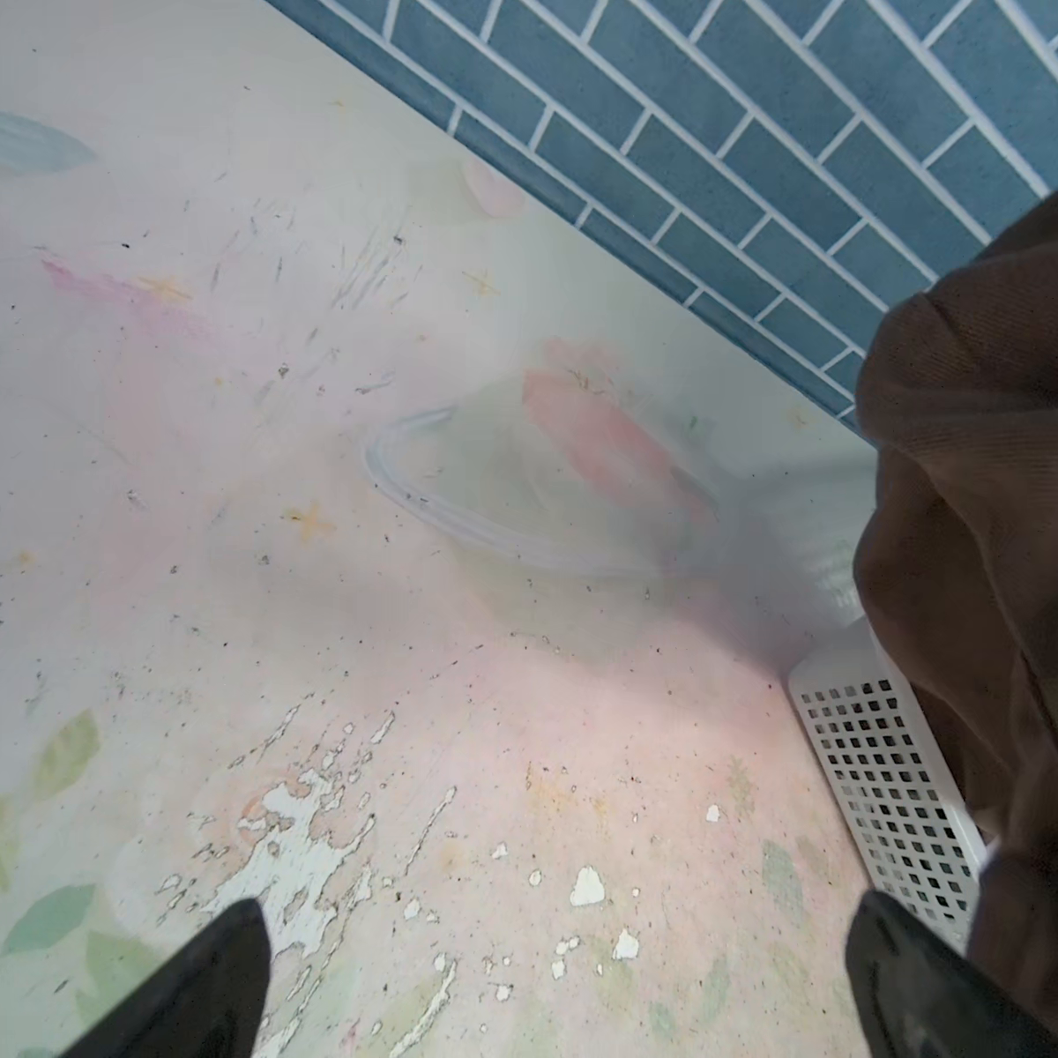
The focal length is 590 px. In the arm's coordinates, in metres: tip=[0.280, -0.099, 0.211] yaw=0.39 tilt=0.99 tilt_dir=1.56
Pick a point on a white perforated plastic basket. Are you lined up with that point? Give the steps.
White perforated plastic basket: at (857, 707)
Going straight down, the gripper lands at: (305, 878)
Gap right in the picture ~ 0.325 m
Gap up in the picture ~ 0.089 m
Picture right, in the arm's axes = (cos(yaw), sin(yaw)) = (cos(0.39), sin(0.39)) = (0.925, 0.380)
Picture up, in the arm's axes = (-sin(yaw), cos(yaw)) = (-0.380, 0.925)
Move = gap right * picture right + gap up * picture up = 0.325 * (0.925, 0.380) + 0.089 * (-0.380, 0.925) = (0.267, 0.206) m
New position = tip + move = (0.280, -0.099) + (0.267, 0.206) = (0.547, 0.107) m
Distance to move = sqrt(0.267**2 + 0.206**2) = 0.337 m
Lined up (within 0.02 m)? 0.337 >= 0.02, so no
